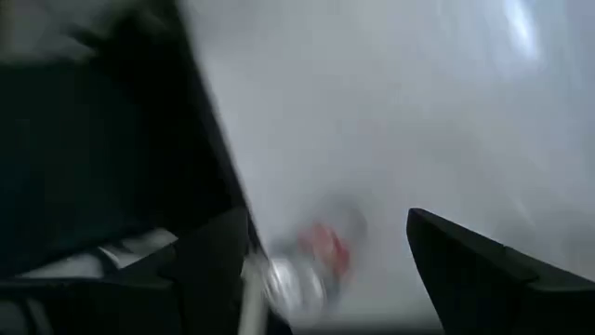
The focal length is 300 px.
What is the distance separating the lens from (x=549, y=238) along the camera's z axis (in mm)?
253

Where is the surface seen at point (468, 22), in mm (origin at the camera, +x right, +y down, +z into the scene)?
(148, -129, 264)

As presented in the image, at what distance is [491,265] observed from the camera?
0.066 m

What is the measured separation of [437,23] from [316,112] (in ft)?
0.464

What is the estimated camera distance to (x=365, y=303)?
0.331 metres

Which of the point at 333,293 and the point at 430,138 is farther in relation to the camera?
the point at 333,293

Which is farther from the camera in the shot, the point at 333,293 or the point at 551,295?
the point at 333,293

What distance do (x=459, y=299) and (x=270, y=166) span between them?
0.299m

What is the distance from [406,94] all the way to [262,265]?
0.882 ft

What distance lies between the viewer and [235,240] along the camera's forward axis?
9.1cm

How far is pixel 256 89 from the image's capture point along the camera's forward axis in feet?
1.188

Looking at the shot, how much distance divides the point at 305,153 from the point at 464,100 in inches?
6.52

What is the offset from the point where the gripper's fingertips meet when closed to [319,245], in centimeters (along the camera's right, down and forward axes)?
(1.1, 7.0, 23.9)

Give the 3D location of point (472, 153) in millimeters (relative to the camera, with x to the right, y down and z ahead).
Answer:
(156, -14, 272)

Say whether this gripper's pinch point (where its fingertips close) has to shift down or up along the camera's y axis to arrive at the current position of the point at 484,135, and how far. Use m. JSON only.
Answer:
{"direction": "up", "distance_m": 0.048}

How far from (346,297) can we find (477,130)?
0.221 meters

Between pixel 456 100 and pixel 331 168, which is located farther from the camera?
pixel 331 168

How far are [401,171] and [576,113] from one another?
0.470ft

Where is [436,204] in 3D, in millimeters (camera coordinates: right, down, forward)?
(131, 34, 289)

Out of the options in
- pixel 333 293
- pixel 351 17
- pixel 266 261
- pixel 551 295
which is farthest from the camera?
pixel 266 261

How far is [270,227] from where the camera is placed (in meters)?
0.372

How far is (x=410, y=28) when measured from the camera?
0.934 ft

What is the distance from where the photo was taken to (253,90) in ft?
1.193

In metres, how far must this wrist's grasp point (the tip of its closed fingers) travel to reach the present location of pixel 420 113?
0.219

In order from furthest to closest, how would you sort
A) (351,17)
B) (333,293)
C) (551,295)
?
(333,293)
(351,17)
(551,295)

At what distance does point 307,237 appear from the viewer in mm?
354

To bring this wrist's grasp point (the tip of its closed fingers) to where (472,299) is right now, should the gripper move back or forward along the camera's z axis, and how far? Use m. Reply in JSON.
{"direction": "back", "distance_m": 0.037}
